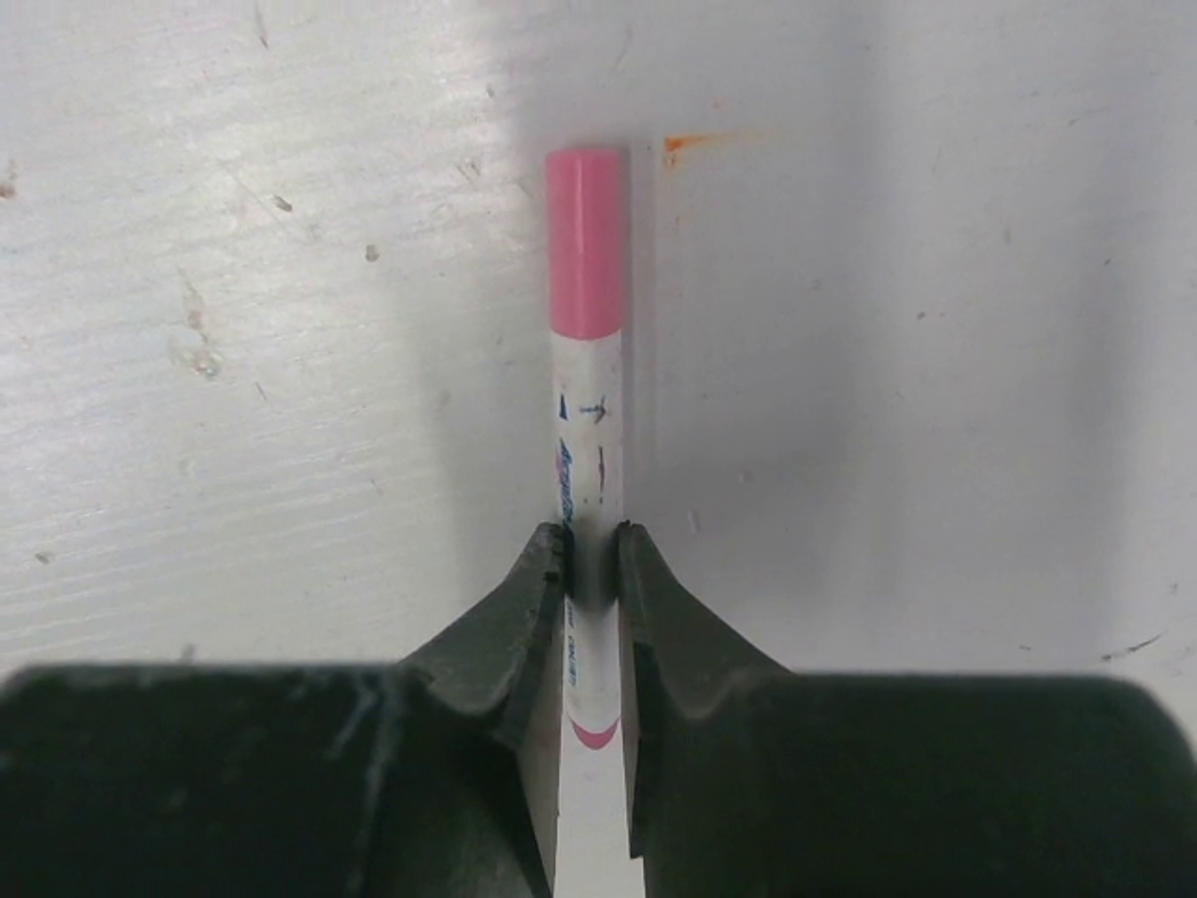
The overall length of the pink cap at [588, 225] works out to three centimetres.
